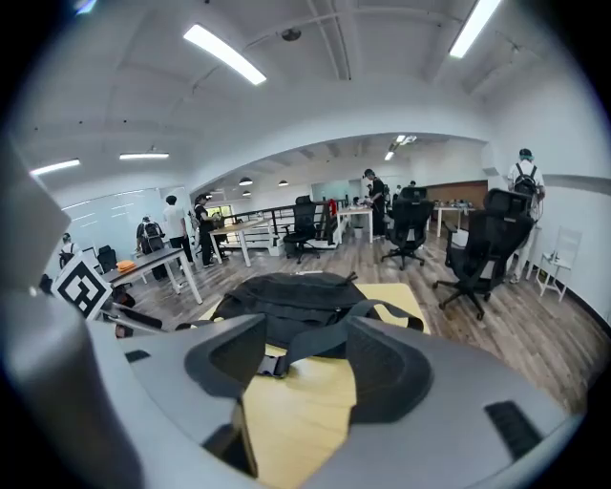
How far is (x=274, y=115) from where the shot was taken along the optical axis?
2464mm

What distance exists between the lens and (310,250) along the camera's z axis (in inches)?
121.21

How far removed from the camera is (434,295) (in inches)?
48.77

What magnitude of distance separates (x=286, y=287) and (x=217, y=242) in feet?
11.680

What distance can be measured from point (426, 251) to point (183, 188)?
6941 millimetres

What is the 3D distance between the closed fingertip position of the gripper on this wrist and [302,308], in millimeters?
237

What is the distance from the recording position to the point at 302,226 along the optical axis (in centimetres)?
281.0

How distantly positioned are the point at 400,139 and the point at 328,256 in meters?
4.557

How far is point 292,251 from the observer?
9.967 ft

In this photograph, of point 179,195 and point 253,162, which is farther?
point 179,195

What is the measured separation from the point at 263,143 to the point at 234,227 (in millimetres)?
2005

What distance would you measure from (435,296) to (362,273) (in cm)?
98.0

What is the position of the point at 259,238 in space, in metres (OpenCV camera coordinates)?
(-1.349, -0.214, 3.816)

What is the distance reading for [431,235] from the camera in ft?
10.448

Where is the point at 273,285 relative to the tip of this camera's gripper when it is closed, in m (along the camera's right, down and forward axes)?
(-0.085, 0.050, 0.258)

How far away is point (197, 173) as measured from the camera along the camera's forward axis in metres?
3.602

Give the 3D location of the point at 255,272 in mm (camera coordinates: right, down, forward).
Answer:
(-927, 466, 2406)

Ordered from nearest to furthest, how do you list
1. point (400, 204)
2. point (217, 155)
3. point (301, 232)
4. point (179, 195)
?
point (400, 204) < point (301, 232) < point (217, 155) < point (179, 195)

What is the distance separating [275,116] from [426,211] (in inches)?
134.07

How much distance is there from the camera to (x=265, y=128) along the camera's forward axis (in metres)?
2.627

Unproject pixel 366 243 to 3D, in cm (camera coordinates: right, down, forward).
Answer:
(135.0, -7.1, 322.5)

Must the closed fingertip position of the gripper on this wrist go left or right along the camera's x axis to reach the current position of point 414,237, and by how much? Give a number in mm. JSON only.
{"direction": "right", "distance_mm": 1411}

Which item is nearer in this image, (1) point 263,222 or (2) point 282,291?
(2) point 282,291

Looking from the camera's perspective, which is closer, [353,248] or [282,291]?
[282,291]

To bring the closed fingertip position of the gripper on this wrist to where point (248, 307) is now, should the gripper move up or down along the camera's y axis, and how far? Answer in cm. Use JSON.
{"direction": "down", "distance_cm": 10.8}

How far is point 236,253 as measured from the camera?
3.645 m

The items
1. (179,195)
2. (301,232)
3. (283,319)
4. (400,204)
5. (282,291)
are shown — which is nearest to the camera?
(283,319)
